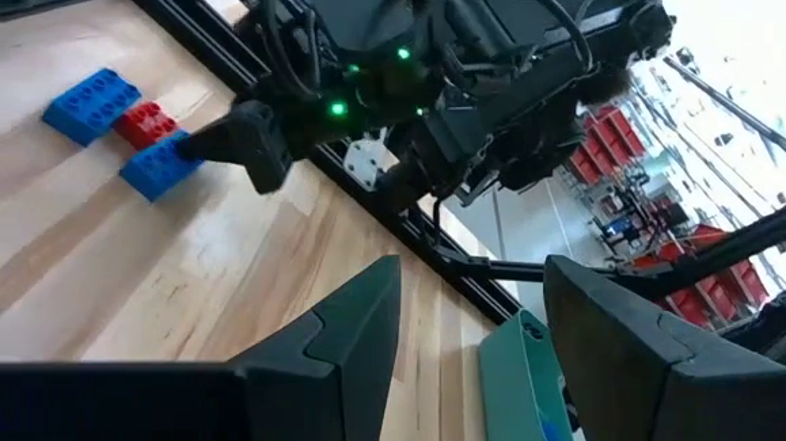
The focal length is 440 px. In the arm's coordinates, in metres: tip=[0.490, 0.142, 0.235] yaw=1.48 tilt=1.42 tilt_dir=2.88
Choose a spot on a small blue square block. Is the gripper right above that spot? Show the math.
Small blue square block: at (83, 113)
Going straight down, the gripper lands: below the image
Gap right in the image ≈ -0.146 m
Gap up in the image ≈ 0.208 m
Image right, in the arm's axes = (cos(yaw), sin(yaw)) = (cos(1.48), sin(1.48)) = (0.091, 0.996)
Image up, in the arm's axes = (-sin(yaw), cos(yaw)) = (-0.996, 0.091)
Move = gap right × image right + gap up × image up = -0.146 × (0.091, 0.996) + 0.208 × (-0.996, 0.091) = (-0.220, -0.126) m
Goal = tip + move = (0.490, 0.142) + (-0.220, -0.126) = (0.270, 0.016) m
Length of the move = √((-0.220)² + (-0.126)²) = 0.254 m
Lined up (within 0.02 m)? 0.254 ≥ 0.02, so no
